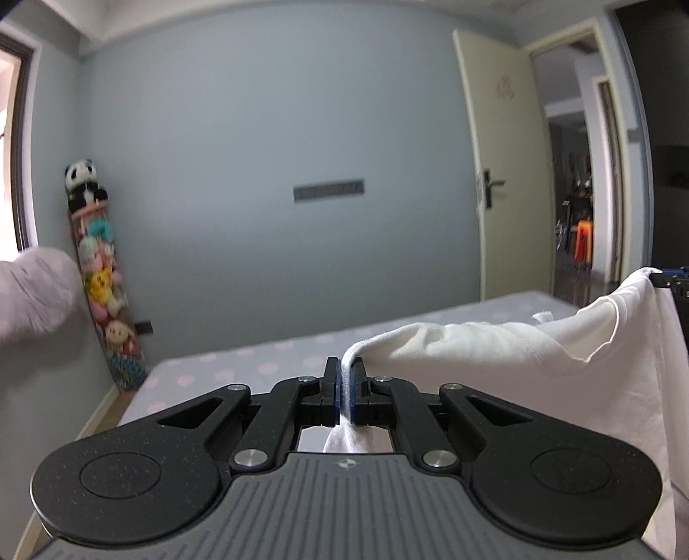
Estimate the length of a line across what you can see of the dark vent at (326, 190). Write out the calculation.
True size ≈ 39.1 cm
Opposite edges: (293, 195), (364, 185)
Size in pixels = √((364 − 293)² + (195 − 185)²) = 72 px
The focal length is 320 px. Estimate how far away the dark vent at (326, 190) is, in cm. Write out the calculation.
Depth = focal length × true size / size in pixels = 320 × 39.1 / 72 = 173.8 cm
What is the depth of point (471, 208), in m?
1.78
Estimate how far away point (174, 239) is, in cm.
160.3
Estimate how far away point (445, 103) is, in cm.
162.3
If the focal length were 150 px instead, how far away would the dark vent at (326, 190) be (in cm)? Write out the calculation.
Depth = focal length × true size / size in pixels = 150 × 39.1 / 72 = 81.5 cm
